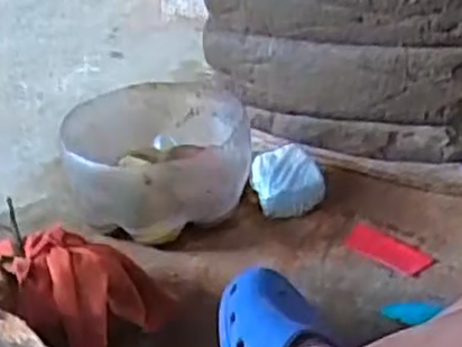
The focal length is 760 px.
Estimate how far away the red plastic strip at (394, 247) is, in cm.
90.9
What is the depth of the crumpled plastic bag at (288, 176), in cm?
99.5
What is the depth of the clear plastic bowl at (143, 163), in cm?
101.6
